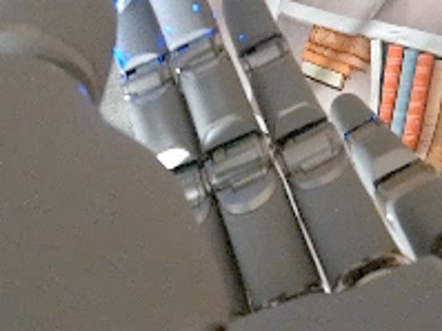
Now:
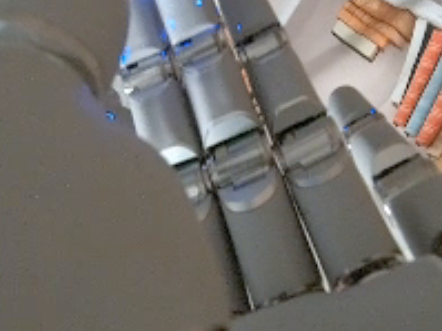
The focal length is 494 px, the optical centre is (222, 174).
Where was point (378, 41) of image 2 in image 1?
[342, 69]
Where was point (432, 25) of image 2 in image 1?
[385, 42]
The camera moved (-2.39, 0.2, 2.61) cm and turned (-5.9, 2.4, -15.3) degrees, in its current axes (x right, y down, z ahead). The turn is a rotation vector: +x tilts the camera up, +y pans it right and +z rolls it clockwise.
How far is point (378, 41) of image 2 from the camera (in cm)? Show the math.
Match in image 1: (342, 69)
Lens distortion: small, but non-square pixels can throw off triangulation
Depth by eye ≈ 56.9 cm
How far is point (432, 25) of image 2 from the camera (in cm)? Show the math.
Match in image 1: (385, 42)
Lens distortion: small, but non-square pixels can throw off triangulation
Depth by eye ≈ 53.0 cm
